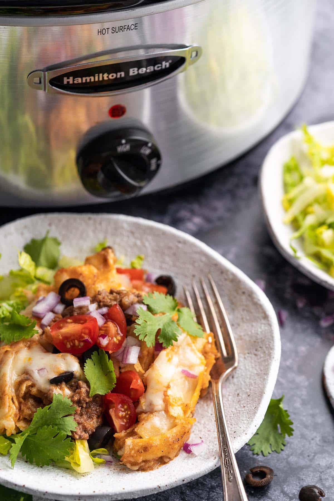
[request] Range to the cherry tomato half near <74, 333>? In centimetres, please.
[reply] around 43.2cm
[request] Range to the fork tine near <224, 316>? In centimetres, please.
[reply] around 47.7cm
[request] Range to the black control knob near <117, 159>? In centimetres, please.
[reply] around 47.9cm
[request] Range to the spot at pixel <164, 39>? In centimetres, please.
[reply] around 44.4cm
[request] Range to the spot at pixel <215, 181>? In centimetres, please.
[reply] around 60.2cm
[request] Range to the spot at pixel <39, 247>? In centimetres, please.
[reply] around 51.3cm
